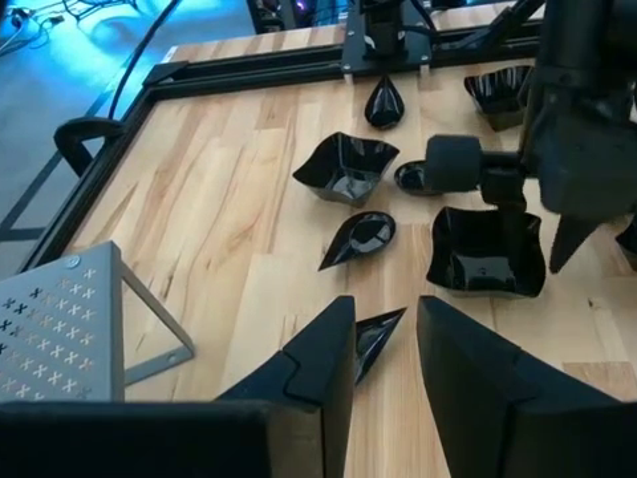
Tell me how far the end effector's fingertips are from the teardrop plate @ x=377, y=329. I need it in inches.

8.9 in

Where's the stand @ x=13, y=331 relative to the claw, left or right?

left

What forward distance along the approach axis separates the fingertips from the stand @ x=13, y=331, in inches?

4.2 in

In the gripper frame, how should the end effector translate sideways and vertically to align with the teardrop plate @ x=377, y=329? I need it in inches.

right 0.4 in / down 4.7 in

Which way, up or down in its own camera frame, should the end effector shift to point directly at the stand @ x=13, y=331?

down

